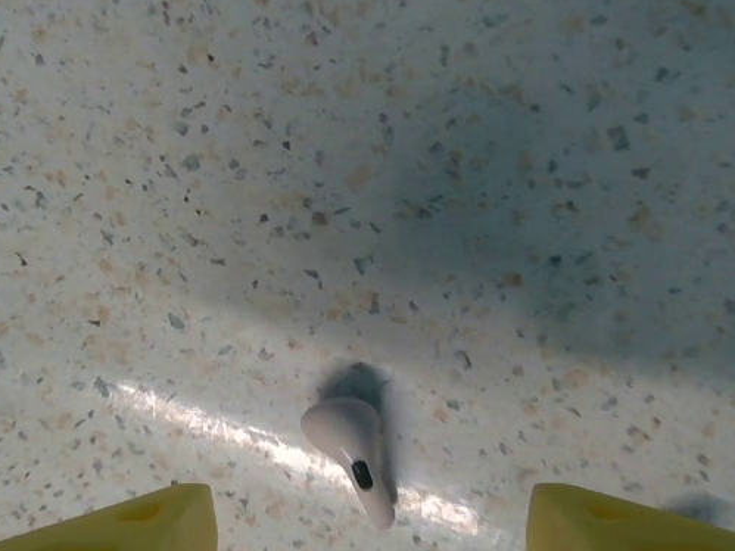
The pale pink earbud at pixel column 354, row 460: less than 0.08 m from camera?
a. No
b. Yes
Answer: a
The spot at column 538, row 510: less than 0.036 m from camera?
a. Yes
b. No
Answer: b
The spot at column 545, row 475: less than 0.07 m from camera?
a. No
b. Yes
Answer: a
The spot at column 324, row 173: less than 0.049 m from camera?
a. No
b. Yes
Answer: a
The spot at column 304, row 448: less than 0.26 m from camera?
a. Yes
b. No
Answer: a
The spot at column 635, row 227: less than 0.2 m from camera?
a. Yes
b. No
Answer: a
